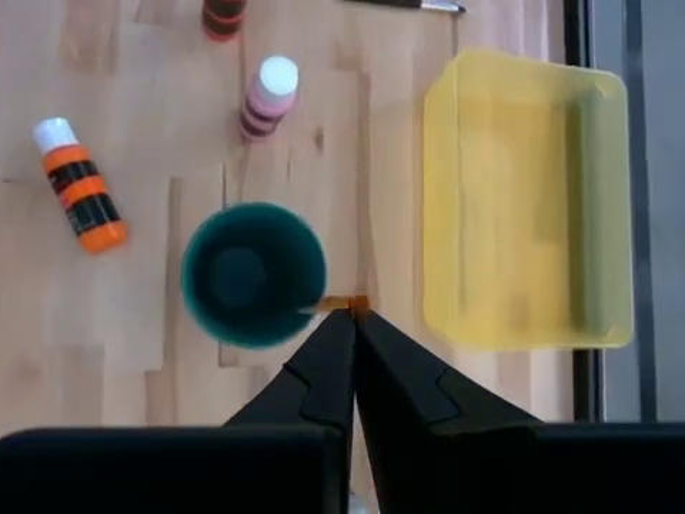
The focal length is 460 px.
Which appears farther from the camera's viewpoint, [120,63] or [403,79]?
[403,79]

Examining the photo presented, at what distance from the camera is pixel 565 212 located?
500mm

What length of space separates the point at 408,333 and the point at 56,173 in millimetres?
316

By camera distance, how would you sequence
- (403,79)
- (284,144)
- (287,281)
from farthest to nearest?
(403,79)
(284,144)
(287,281)

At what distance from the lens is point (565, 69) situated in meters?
0.424

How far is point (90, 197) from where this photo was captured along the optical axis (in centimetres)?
32.3

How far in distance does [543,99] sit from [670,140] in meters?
1.603

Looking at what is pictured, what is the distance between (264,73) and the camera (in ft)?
0.997

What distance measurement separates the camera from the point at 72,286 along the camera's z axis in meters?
0.344

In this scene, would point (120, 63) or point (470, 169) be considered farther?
point (470, 169)

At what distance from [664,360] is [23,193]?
1.940 m

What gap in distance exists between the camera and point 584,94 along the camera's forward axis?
1.535 feet

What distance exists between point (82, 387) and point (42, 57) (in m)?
0.257

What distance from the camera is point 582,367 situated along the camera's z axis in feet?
1.597

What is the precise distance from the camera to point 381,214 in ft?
1.414

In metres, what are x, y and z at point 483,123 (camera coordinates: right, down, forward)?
(0.141, -0.135, 0.474)

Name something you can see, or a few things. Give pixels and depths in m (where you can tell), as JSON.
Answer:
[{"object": "yellow tray", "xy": [528, 200], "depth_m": 0.486}, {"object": "short orange-brown stub", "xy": [340, 303]}, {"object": "dark green cup", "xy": [250, 276], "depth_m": 0.385}]

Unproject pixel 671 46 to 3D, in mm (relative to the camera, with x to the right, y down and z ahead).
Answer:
(1207, -773, 1749)
